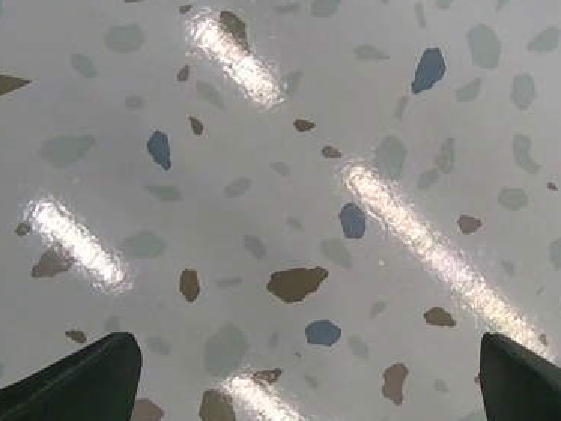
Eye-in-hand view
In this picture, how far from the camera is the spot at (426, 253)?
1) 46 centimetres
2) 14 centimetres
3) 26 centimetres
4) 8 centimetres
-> 3
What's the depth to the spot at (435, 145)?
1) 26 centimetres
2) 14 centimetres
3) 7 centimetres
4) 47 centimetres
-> 1
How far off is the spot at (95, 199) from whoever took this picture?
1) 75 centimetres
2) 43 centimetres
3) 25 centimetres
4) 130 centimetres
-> 3
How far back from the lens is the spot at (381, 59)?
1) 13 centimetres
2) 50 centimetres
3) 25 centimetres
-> 3
